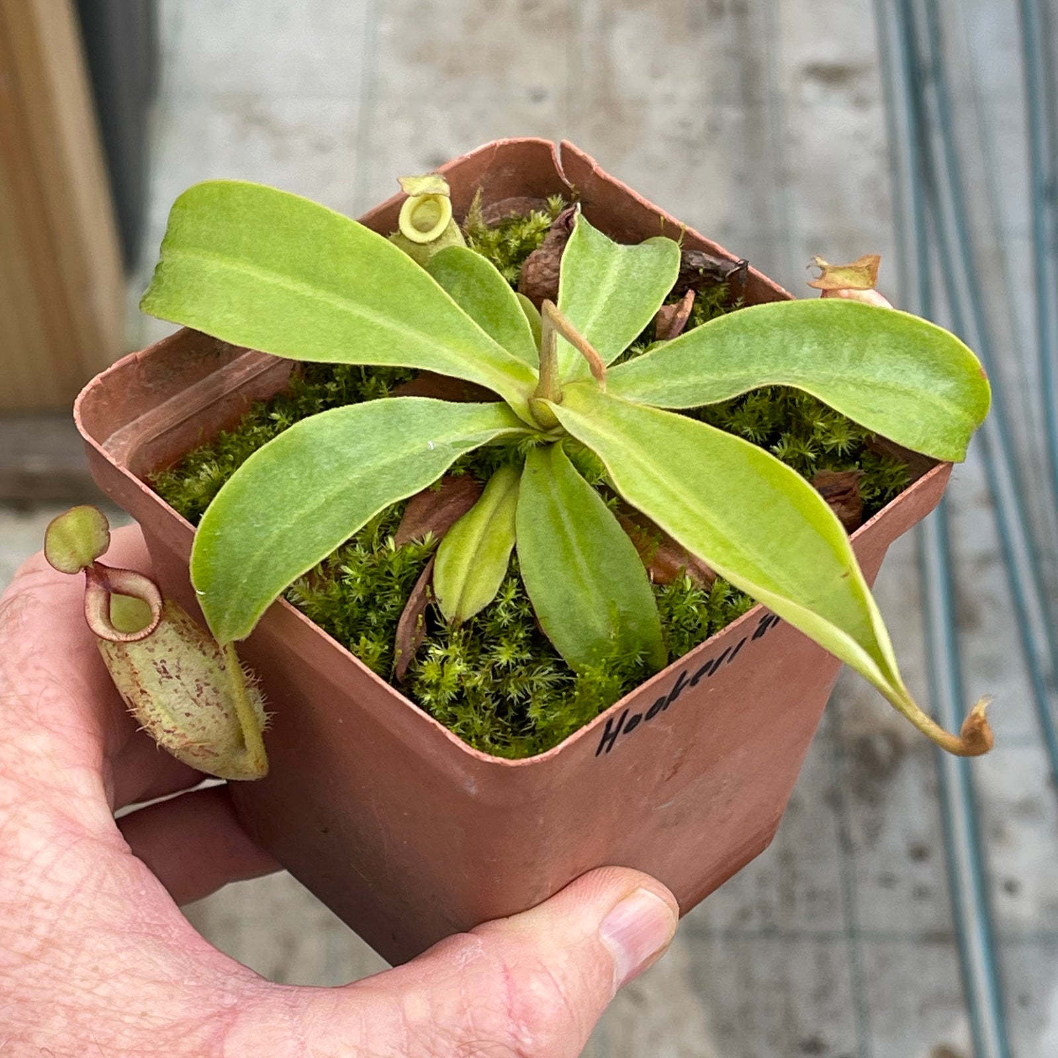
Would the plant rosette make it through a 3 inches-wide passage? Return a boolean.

false

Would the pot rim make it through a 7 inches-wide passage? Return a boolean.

true

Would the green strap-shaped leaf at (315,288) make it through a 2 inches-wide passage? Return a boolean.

true

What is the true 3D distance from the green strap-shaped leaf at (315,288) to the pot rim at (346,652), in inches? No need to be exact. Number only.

2

